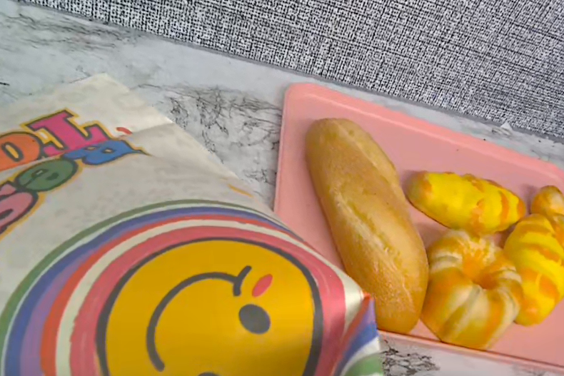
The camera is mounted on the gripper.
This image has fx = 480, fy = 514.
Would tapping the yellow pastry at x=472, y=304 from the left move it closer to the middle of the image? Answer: no
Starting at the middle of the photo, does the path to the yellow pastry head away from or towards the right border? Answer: towards
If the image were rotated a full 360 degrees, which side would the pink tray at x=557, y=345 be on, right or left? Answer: right
